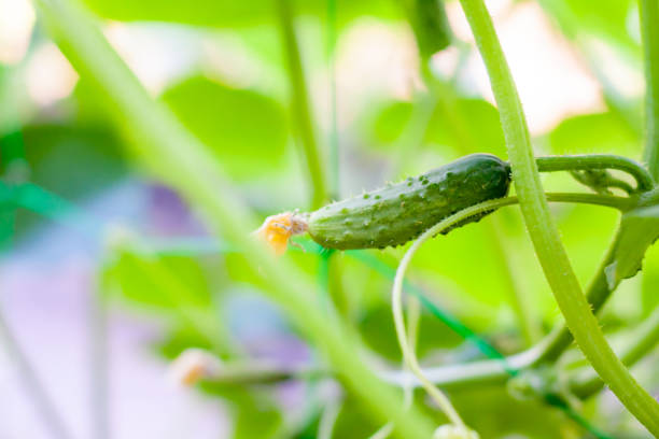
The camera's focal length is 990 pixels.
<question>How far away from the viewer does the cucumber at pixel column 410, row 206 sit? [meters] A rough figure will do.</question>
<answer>Maybe 0.32 meters.</answer>
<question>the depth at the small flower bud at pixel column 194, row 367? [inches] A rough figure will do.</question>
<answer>About 19 inches.</answer>
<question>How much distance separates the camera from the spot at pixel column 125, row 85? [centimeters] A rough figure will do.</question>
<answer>Its depth is about 30 centimeters.</answer>
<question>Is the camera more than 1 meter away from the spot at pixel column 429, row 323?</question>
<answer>No</answer>
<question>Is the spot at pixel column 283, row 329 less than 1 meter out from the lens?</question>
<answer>Yes</answer>
